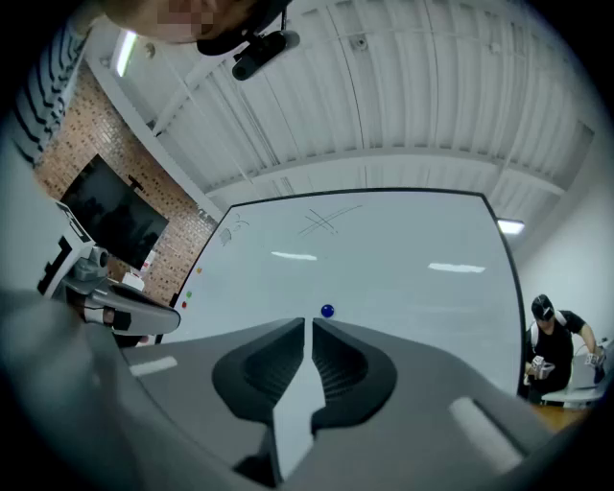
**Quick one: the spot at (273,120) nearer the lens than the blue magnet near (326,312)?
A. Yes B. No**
B.

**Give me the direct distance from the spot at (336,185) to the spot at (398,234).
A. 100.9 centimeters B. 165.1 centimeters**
B.

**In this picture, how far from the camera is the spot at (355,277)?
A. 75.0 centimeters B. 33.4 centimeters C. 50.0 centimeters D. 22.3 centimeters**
B.

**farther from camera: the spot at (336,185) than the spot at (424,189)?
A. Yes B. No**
A.

